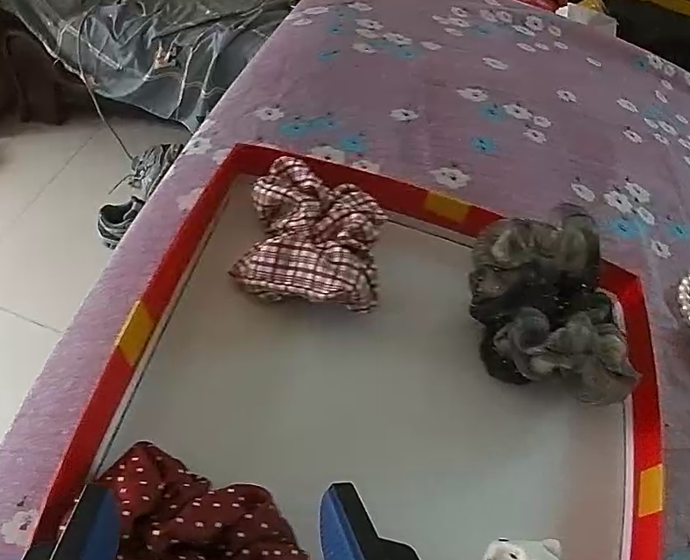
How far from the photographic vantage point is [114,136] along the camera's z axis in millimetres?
1519

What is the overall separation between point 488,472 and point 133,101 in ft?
4.66

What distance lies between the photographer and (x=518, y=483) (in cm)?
23.4

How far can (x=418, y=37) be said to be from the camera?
1.709 ft

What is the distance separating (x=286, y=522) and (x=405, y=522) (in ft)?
0.18

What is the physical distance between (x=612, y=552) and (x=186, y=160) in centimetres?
34.4

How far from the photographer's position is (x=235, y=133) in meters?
0.36

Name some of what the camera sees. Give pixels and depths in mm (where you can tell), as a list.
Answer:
- red-rimmed tray [634, 405]
- red plaid scrunchie [309, 248]: 248 mm
- grey scrunchie [545, 309]: 250 mm

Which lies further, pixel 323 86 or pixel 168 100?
pixel 168 100

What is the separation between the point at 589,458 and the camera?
0.25 m

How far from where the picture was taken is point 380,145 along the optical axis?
1.266 ft

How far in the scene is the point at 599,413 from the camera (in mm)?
269

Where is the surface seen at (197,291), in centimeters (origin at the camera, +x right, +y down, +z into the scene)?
(-7.4, 0.5, 26.4)

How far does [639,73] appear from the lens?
1.976 ft

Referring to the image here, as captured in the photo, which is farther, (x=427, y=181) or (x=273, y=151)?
(x=427, y=181)

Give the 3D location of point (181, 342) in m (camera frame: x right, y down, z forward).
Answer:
(-0.077, 0.029, 0.245)

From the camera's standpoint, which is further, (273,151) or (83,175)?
(83,175)

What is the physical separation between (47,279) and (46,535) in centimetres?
119.1
